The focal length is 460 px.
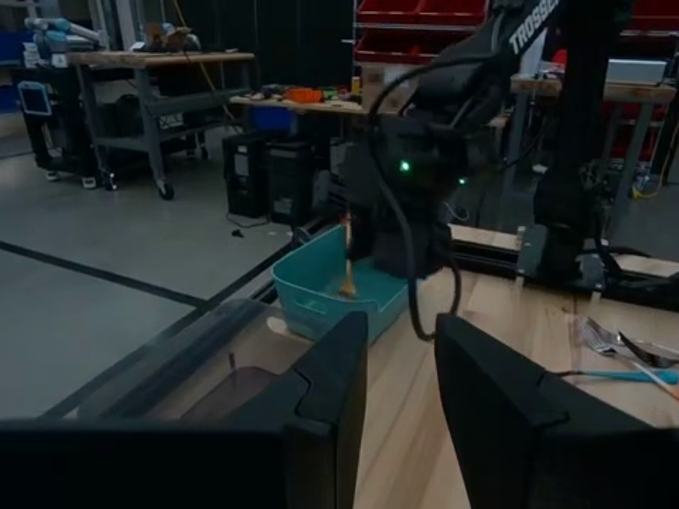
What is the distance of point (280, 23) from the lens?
4051 mm

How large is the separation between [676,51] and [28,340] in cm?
450.9

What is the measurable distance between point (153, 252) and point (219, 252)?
15.05 inches

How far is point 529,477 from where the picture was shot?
59 mm

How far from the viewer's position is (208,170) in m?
4.249

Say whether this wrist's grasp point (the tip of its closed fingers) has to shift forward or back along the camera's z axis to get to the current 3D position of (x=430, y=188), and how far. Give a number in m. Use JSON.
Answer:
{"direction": "forward", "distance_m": 0.312}

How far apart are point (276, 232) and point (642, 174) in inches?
117.89

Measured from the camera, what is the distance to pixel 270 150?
9.908 feet

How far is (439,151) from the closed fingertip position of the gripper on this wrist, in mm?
324

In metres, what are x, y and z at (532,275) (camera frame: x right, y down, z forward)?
(0.291, 0.031, 0.673)

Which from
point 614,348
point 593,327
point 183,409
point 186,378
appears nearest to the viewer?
point 183,409

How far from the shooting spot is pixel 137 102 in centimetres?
365.1

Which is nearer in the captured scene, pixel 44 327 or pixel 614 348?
pixel 614 348

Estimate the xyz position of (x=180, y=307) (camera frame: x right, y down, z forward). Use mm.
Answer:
(-751, 252, 2213)

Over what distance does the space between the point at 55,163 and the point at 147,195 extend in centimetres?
92.7

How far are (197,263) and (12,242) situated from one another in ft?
3.953

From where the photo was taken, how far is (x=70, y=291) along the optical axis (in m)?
2.332

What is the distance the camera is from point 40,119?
3747 millimetres

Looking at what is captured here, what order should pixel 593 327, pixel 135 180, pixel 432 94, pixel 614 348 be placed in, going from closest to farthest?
1. pixel 432 94
2. pixel 614 348
3. pixel 593 327
4. pixel 135 180

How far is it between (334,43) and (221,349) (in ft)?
12.910

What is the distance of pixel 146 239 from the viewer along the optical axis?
2.901 m

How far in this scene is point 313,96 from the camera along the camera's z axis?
10.074ft

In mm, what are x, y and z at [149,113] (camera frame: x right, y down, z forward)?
(-1378, -1023, 3408)

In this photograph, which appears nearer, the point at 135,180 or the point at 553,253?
the point at 553,253

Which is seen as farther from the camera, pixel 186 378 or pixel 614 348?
pixel 614 348

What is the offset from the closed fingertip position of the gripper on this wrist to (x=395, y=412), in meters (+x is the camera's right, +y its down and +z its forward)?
(0.039, 0.136, 0.341)

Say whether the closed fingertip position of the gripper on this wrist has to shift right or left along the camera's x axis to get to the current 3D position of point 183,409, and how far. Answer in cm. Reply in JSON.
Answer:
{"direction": "left", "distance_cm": 16.8}
